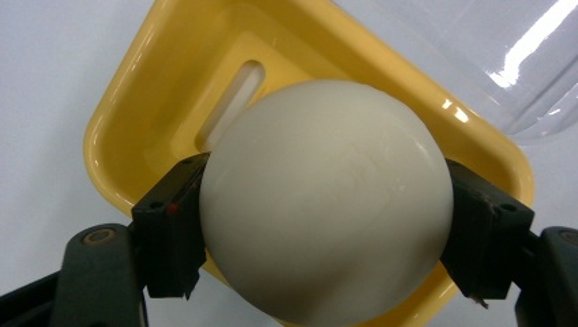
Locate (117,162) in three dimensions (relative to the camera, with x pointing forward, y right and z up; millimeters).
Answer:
(105, -61, 0)

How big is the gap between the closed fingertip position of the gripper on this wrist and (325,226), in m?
0.043

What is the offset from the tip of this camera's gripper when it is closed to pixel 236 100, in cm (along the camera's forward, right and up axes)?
(1.1, -3.2, 3.4)

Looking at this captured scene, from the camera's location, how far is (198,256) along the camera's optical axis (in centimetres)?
7.9

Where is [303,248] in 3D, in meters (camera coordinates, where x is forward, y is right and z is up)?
(0.072, 0.003, -0.021)

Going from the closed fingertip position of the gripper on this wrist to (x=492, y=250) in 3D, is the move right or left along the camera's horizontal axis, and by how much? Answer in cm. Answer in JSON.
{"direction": "right", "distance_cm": 3.7}

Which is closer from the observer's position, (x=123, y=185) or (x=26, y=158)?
(x=123, y=185)

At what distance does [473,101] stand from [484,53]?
0.060 ft

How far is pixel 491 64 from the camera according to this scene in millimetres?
115

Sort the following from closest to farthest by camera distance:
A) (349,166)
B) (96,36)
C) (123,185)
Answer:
(349,166) < (123,185) < (96,36)

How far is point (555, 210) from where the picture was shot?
125 millimetres

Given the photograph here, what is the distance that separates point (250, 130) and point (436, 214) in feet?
0.167

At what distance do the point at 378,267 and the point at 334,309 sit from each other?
1.6 centimetres

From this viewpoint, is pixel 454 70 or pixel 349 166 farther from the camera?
pixel 454 70

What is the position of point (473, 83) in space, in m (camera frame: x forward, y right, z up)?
(0.117, 0.073, 0.032)

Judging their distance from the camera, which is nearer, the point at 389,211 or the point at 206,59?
the point at 389,211

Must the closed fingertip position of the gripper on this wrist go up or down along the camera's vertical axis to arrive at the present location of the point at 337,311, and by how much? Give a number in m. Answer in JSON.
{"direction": "down", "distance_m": 0.031}

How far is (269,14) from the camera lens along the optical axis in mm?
110

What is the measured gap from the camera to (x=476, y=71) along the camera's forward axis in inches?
4.55

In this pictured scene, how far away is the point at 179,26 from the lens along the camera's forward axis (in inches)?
3.87

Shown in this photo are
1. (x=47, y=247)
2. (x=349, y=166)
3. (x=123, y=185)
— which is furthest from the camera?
(x=47, y=247)

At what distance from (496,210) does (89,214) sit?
16.8 centimetres

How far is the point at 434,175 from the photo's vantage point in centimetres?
7.2

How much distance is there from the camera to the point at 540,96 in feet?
0.380

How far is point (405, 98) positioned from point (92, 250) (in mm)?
95

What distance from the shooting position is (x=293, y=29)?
108 millimetres

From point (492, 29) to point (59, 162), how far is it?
0.650ft
